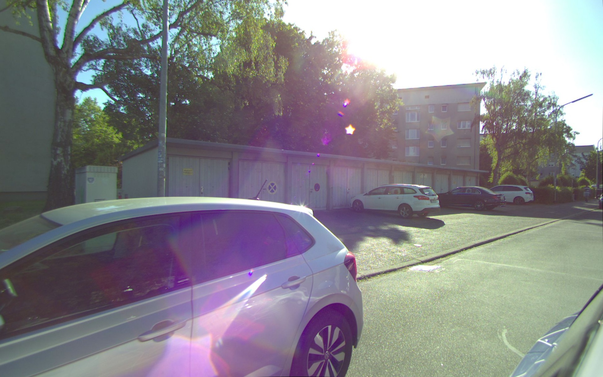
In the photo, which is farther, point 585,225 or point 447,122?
point 447,122

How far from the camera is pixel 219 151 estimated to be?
40.4 feet

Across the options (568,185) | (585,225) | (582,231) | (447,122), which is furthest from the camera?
(447,122)

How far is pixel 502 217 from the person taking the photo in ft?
48.5

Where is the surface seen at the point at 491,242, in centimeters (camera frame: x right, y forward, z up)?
(544, 873, -156)

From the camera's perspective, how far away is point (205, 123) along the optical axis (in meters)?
16.6

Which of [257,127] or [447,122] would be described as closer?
[257,127]

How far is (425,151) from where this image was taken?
4916 centimetres

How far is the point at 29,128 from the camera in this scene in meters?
17.5

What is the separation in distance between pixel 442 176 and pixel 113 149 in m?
39.7

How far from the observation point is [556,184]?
27172mm

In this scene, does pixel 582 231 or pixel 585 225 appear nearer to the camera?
pixel 582 231

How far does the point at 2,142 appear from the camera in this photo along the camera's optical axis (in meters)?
16.3

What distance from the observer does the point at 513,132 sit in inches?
1158

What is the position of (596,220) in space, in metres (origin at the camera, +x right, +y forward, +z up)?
(13.36, 13.93, -1.53)

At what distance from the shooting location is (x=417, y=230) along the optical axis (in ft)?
33.9

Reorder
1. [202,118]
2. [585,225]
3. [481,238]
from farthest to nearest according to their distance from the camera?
1. [202,118]
2. [585,225]
3. [481,238]

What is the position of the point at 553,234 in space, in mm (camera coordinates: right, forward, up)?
(8336, 10135, -1540)

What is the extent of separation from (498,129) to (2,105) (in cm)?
4093

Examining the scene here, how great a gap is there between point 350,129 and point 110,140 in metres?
33.3

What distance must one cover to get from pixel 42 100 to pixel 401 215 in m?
60.7

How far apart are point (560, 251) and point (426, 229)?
375 centimetres

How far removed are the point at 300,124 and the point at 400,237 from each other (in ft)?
55.7
